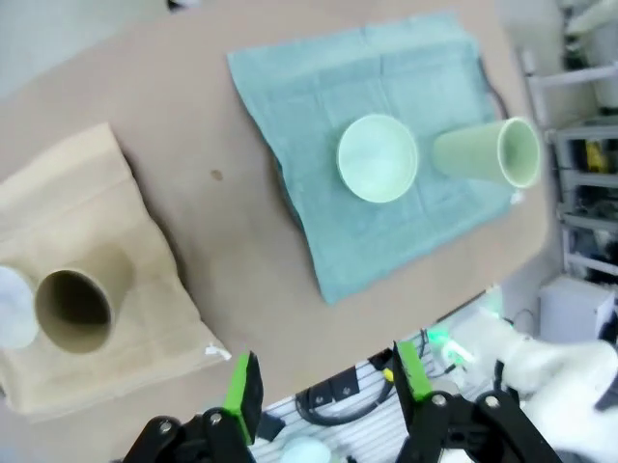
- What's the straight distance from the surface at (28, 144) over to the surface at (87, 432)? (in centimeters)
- ~44.3cm
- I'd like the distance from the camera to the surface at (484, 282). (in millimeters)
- ~587mm
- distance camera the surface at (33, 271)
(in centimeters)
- ~35.2cm
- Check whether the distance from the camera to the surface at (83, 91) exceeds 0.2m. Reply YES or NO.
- YES
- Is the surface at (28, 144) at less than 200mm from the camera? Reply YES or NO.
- NO
